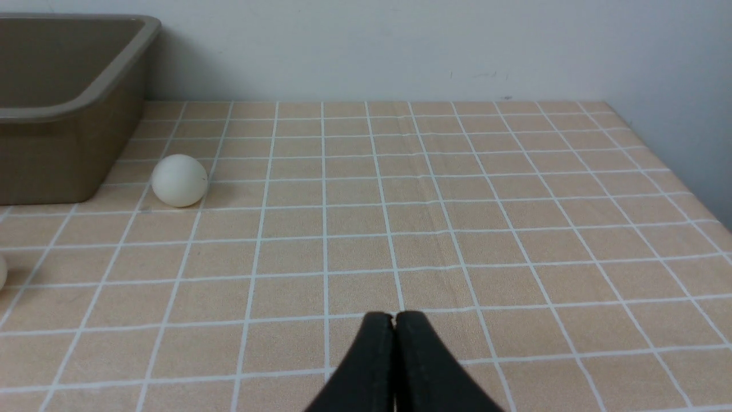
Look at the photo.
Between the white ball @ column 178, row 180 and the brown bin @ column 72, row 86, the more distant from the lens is the brown bin.
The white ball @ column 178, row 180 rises 3.8 centimetres from the countertop.
